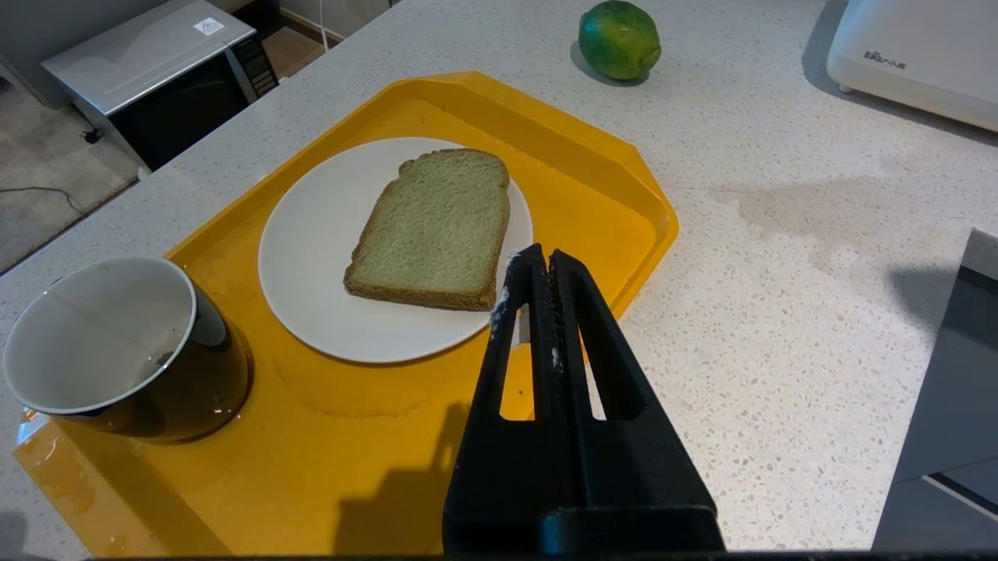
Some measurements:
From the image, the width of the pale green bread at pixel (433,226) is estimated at 10.1cm.
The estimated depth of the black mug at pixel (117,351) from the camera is 29.8cm.
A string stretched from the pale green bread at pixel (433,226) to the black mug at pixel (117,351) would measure 20.8cm.
